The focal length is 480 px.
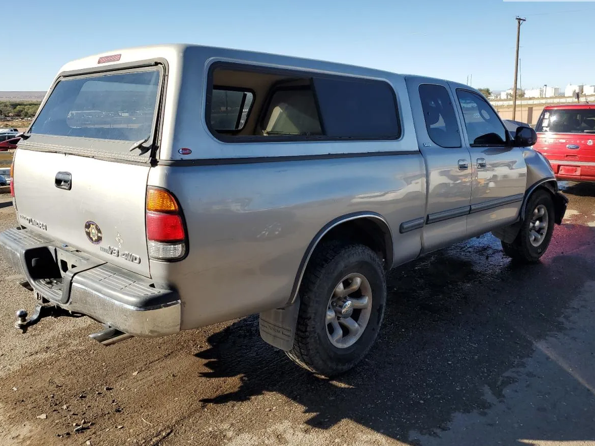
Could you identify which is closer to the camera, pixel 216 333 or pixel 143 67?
pixel 143 67

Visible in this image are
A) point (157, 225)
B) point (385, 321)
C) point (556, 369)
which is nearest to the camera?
point (157, 225)

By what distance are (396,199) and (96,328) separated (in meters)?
2.68

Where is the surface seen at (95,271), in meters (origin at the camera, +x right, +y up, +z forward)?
(-1.13, -0.27, 2.69)

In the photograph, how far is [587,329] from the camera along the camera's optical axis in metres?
4.02

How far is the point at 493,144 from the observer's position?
4.80 m

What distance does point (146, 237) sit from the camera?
7.89ft

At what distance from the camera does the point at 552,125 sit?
33.0 feet

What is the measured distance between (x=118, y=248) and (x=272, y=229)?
0.84 metres

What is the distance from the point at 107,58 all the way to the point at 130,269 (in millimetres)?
1473

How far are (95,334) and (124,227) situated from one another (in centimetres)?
63

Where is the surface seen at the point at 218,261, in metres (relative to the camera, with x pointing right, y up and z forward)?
(-0.42, -0.20, 2.51)

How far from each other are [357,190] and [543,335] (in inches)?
81.6

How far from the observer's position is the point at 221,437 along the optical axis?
270 centimetres

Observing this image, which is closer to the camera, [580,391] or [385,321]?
[580,391]

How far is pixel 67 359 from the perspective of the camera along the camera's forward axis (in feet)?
11.5

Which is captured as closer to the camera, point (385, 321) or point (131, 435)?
point (131, 435)

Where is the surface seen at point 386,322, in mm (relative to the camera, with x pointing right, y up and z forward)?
(771, -871, 4184)

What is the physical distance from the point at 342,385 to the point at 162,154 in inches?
76.1

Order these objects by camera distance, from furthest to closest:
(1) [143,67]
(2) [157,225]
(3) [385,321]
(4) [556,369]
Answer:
1. (3) [385,321]
2. (4) [556,369]
3. (1) [143,67]
4. (2) [157,225]

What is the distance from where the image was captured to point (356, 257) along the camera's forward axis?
325 cm

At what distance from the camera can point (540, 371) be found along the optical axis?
338 centimetres

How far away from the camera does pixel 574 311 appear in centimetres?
438
